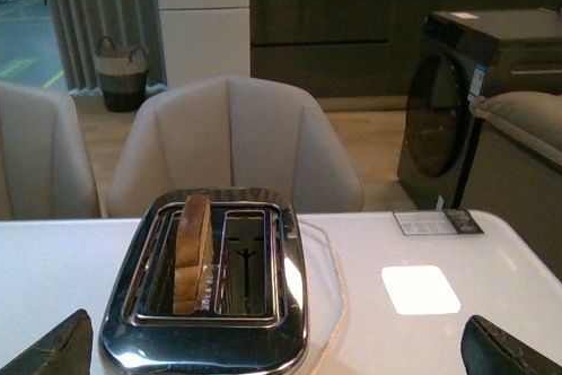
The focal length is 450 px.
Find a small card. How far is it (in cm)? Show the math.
Location: (448, 221)
Edge pixels: (399, 224), (474, 221)
Size in pixels = √((474 - 399)² + (224 - 221)²) = 75 px
Actual size ≈ 13.2 cm
Depth = focal length · actual size / size in pixels = 450 · 13.2 / 75 = 79.2 cm
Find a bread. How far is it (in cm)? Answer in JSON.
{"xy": [192, 256], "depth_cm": 34.7}
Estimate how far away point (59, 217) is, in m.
0.95
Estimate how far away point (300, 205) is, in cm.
92.8
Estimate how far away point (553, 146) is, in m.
1.26
